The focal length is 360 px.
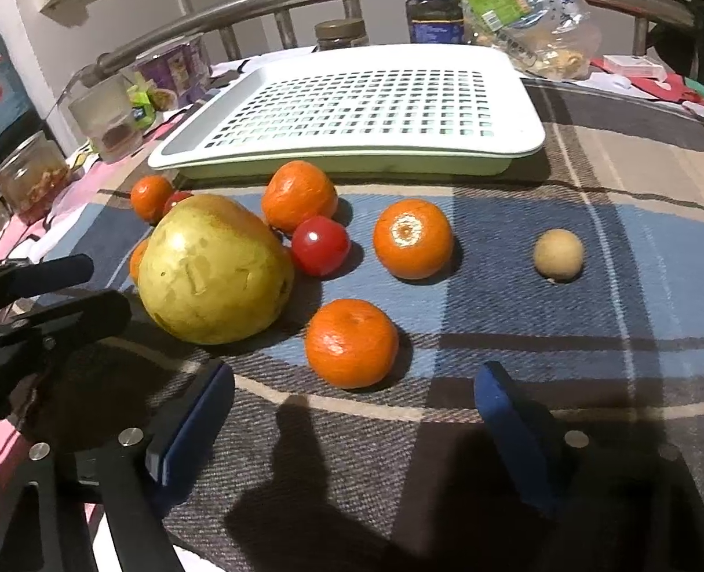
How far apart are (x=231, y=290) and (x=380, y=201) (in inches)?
4.74

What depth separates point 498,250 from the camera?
0.180m

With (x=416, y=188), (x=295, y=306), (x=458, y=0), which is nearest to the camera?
(x=295, y=306)

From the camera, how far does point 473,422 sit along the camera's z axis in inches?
5.04

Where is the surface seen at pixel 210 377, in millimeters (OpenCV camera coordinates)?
(-42, 28, 98)

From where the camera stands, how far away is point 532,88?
31.2 centimetres

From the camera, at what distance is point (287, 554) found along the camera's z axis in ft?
0.343

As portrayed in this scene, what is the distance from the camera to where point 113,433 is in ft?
0.474

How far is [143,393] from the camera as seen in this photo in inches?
6.25

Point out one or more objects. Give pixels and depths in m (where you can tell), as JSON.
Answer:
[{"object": "snack bag", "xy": [528, 21], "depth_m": 0.298}, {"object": "mandarin", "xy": [413, 237], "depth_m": 0.160}, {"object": "plaid blanket", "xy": [672, 253]}, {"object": "empty white slotted tray", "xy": [522, 137], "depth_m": 0.188}]

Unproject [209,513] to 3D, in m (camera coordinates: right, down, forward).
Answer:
(-0.059, 0.095, 0.117)

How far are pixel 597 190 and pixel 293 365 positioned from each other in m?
0.222

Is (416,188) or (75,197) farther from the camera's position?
(75,197)

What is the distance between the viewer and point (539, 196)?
0.201m

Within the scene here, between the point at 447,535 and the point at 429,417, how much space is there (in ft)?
0.160

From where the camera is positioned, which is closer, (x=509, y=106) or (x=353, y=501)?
(x=353, y=501)

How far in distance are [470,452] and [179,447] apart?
0.334 feet

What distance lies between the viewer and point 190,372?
0.540 ft
